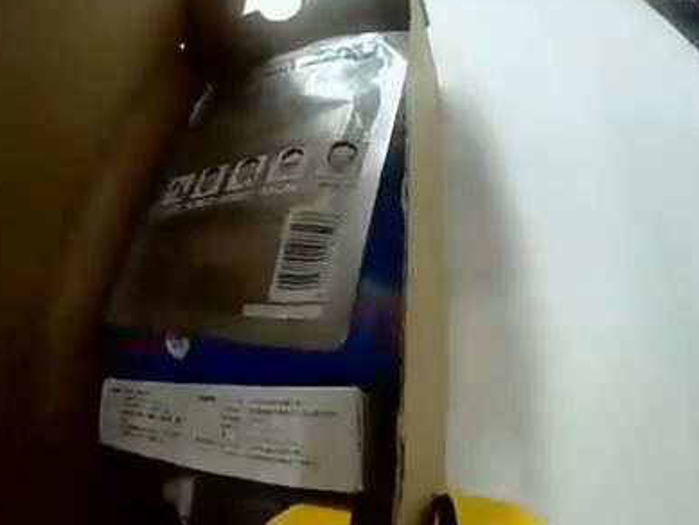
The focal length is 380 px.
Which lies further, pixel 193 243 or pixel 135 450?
pixel 193 243

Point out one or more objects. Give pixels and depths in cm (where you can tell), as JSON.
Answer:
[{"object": "white desk", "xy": [645, 290], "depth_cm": 13.8}, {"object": "dark soft packet", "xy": [277, 200], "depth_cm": 13.4}, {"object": "shoe box", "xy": [421, 308]}]

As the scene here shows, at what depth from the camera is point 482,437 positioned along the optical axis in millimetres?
136

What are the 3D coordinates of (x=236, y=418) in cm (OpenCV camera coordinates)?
(-3.4, 4.3, 9.9)

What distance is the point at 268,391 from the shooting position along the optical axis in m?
0.100

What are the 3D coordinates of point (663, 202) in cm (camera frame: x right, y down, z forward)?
(16.7, -4.2, 15.3)

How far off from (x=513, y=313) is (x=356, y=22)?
0.552ft

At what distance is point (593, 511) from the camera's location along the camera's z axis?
0.343 feet

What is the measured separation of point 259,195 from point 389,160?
0.160 feet

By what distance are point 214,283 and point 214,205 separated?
0.119ft

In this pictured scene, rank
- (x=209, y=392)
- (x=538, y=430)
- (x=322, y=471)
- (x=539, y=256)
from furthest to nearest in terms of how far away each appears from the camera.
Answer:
(x=539, y=256) > (x=538, y=430) > (x=209, y=392) > (x=322, y=471)

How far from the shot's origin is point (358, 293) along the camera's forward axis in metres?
0.108

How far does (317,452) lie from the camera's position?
0.087m

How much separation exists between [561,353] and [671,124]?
0.600 feet

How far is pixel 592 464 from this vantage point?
115 millimetres

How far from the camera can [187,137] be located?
184mm

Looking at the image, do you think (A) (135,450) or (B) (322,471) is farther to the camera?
(A) (135,450)

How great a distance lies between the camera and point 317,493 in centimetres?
9.2
